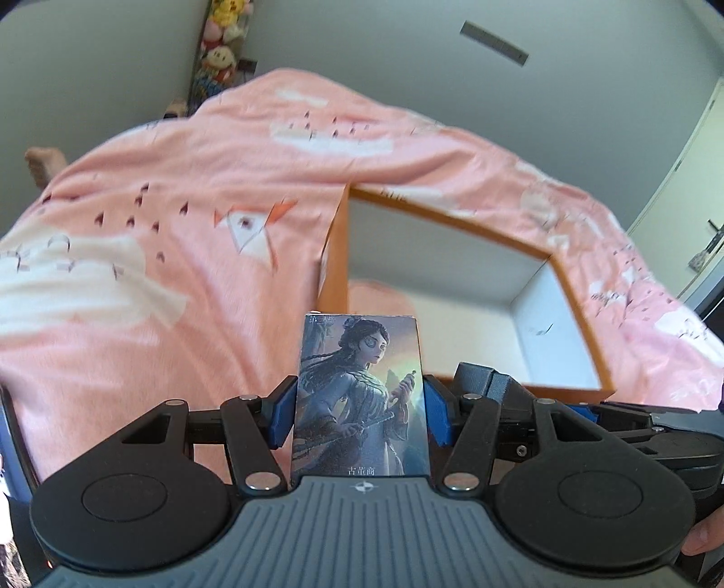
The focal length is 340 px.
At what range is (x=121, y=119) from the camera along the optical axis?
3.567ft

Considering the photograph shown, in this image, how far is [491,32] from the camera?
1.365 meters

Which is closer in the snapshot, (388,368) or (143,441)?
(143,441)

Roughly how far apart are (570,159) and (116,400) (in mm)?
2486

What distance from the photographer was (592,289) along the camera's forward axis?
663 mm

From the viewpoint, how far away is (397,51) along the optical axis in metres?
1.528

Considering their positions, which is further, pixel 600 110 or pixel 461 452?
pixel 600 110

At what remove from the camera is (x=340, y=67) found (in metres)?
1.621

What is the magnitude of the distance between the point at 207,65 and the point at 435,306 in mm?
1933

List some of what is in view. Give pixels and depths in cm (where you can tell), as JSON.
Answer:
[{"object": "door", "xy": [697, 190]}, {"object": "pink patterned bedspread", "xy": [158, 271], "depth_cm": 26.6}]

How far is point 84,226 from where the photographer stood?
240mm

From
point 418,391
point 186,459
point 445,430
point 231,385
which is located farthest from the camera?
point 231,385

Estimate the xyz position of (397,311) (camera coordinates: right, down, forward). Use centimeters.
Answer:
(3.3, 0.8, 32.1)

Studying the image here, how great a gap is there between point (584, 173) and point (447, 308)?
7.241 feet

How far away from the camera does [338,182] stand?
476 millimetres

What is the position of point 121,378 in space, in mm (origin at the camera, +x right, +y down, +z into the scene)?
(-132, 42, 147)

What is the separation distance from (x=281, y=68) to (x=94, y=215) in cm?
192.2

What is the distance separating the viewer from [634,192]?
6.075 feet
